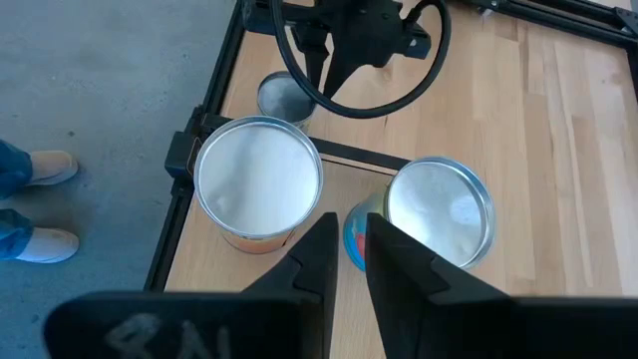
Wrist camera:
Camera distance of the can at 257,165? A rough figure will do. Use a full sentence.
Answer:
Measured from the camera, the can at 257,165 is 7 in away.
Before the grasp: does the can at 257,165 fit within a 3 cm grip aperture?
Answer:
no
